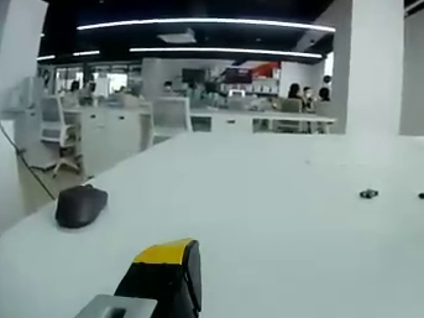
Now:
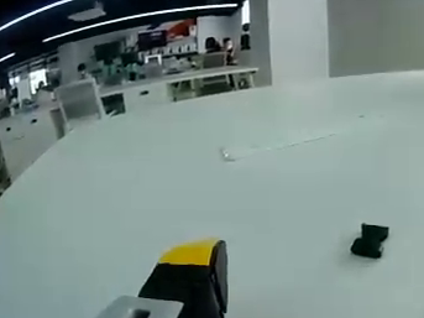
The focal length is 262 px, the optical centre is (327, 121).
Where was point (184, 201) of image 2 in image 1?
[287, 175]
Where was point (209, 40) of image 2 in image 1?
[293, 86]
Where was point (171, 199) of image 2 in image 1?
[280, 174]
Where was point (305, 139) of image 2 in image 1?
[357, 164]
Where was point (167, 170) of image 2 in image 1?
[275, 164]
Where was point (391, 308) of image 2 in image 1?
[367, 210]
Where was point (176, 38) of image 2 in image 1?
[259, 78]
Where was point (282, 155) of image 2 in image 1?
[341, 168]
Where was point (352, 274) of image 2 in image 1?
[358, 202]
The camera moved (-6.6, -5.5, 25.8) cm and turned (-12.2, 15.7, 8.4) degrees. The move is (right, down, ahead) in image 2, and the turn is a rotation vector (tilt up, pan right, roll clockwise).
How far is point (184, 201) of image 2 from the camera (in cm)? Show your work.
Same point in image 1: (287, 175)
Lens distortion: too large to triangulate
Estimated depth ≈ 21.8 cm
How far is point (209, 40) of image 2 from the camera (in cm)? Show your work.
Same point in image 1: (293, 86)
Lens distortion: too large to triangulate
Estimated depth ≈ 434.6 cm
